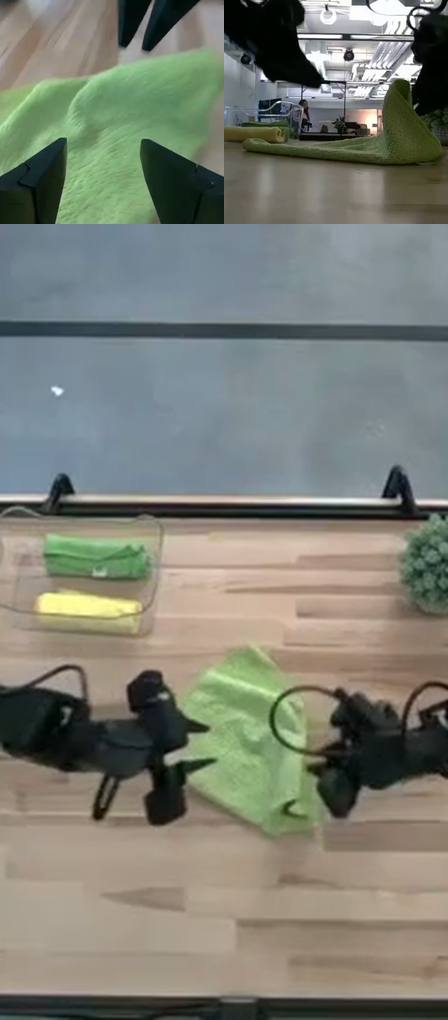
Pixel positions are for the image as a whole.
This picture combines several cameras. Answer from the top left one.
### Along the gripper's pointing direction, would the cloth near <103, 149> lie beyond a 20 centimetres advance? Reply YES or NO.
NO

